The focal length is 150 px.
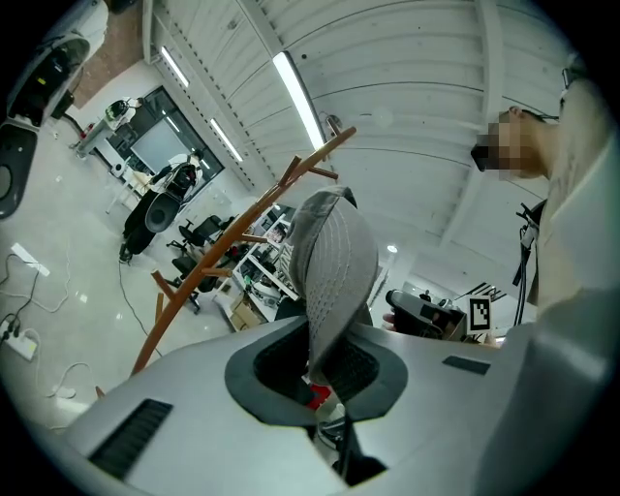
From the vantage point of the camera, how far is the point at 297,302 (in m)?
1.212

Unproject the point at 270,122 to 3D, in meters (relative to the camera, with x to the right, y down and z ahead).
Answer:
(-0.655, -2.127, 2.011)

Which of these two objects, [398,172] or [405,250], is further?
[405,250]

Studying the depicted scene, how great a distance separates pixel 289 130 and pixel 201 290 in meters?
2.663

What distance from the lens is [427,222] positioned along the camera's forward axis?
71.81 inches

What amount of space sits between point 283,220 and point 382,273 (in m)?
1.913

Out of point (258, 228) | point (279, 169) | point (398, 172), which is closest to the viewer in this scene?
point (398, 172)

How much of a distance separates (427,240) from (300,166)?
2.431 m

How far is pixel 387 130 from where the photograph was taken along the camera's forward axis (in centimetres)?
121.7

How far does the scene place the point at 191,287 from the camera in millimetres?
282

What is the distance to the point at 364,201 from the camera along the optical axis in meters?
2.383

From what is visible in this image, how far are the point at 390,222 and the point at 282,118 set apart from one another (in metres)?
2.499

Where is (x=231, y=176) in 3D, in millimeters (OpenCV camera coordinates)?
(-2708, -2434, 4442)

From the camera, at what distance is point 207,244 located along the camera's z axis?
452.2 centimetres

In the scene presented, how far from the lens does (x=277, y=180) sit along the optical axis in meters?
3.690

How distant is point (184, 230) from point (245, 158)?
249.3 centimetres

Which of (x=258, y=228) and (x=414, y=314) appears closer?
(x=414, y=314)

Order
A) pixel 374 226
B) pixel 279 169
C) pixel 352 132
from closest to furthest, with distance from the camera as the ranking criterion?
1. pixel 352 132
2. pixel 374 226
3. pixel 279 169

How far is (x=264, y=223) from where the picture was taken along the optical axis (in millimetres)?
6115

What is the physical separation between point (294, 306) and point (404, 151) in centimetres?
197.2

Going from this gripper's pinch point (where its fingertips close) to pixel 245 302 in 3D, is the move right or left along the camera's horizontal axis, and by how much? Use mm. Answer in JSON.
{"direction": "left", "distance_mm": 901}

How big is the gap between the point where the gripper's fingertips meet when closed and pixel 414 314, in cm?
17.2

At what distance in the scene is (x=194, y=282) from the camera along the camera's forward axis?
28.6 cm

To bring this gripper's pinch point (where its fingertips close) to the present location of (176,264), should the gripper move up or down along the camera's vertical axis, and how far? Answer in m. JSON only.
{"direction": "down", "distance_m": 0.158}

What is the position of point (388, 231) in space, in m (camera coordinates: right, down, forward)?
(1.533, -0.303, 2.599)

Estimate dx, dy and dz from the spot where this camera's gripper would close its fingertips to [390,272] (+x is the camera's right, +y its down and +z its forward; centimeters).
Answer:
(113.9, 31.2, 177.2)
